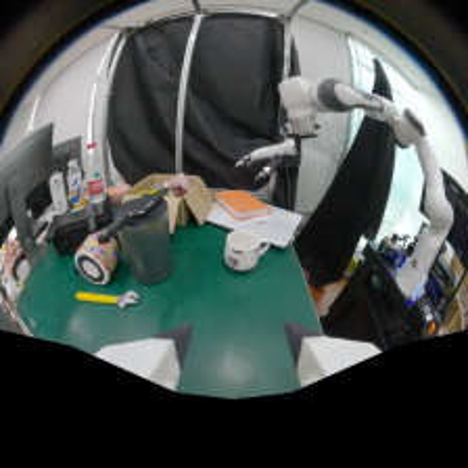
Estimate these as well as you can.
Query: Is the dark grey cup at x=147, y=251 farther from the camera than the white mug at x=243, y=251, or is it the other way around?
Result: white mug
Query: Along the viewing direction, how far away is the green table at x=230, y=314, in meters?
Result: 0.376
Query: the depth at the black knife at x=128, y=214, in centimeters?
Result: 31.0
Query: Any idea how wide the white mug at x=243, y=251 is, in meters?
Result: 0.104
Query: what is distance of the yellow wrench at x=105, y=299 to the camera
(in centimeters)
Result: 33.7
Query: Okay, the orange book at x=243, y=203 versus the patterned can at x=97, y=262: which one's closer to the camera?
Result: patterned can
